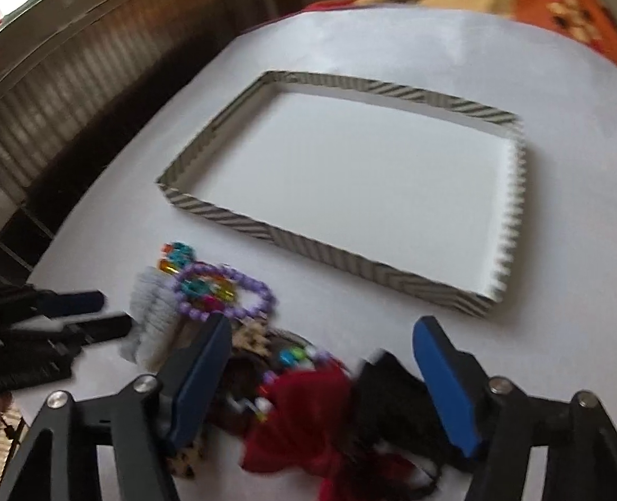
Is the point at x=319, y=352 or the point at x=371, y=162 the nearer one?

The point at x=319, y=352.

What's the camera's distance to the point at x=207, y=311?

242 millimeters.

does the point at x=389, y=86 sit closer to the lens than the point at x=213, y=68 does
Yes or no?

Yes.

Quick one: depth of the point at x=216, y=342?

105 millimeters.

What's the z-distance of the point at x=466, y=393 from the camera?

72 millimeters.

Can you measure the point at x=389, y=86 to the point at x=207, y=311?

306 millimeters.

